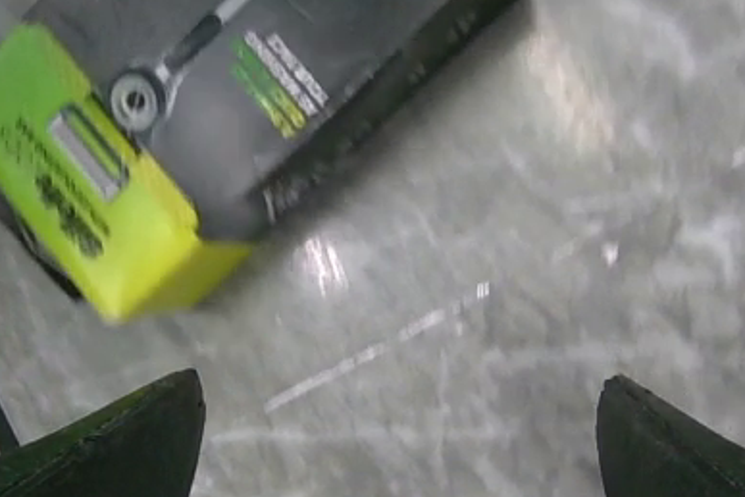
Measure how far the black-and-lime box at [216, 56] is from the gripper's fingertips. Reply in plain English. roughly 14.6 cm
